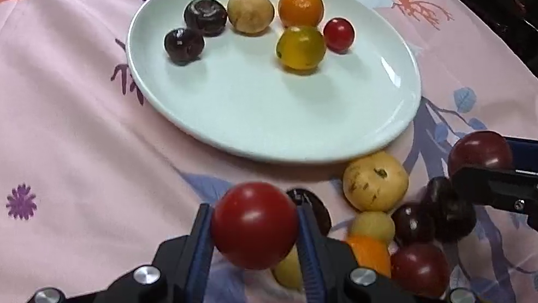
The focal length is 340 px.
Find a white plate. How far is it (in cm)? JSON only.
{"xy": [233, 99], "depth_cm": 26.0}
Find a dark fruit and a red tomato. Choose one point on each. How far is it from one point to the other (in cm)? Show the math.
Dark fruit: at (203, 15), depth ≈ 29.3 cm
Red tomato: at (254, 222), depth ≈ 10.2 cm
Gap in the image plane ≈ 13.9 cm
Depth gap = 29.3 − 10.2 = 19.1 cm
Total distance = √(gap in the image plane² + depth gap²) = √(13.9² + 19.1²) = 23.6 cm
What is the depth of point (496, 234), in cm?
20.9
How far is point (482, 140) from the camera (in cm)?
14.5
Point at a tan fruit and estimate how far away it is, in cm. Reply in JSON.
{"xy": [376, 180], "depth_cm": 20.1}
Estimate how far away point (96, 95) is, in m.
0.248
